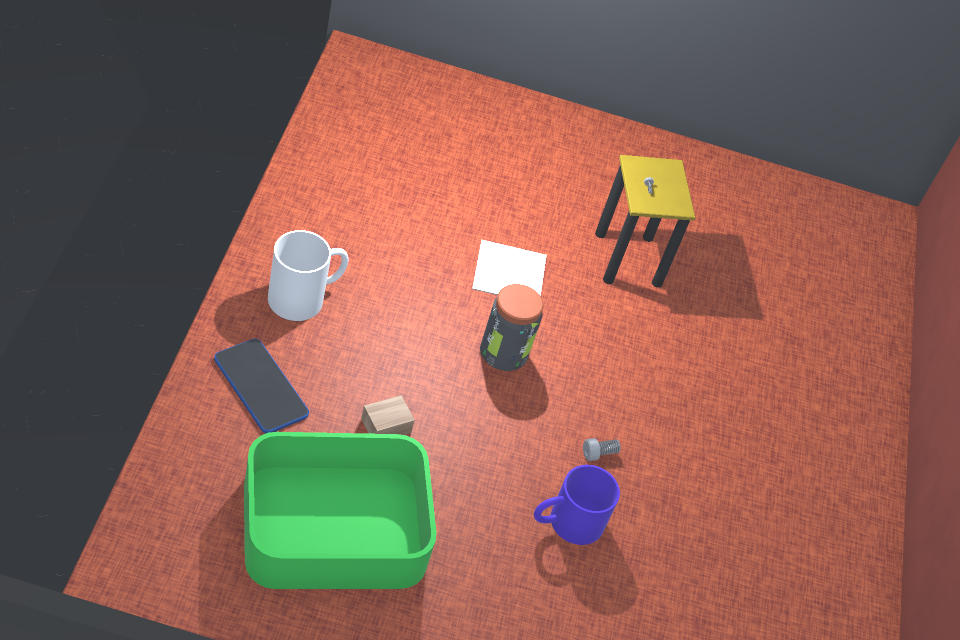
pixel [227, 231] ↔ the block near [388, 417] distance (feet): 5
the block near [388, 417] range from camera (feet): 7
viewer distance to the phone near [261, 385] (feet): 7
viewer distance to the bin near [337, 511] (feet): 7
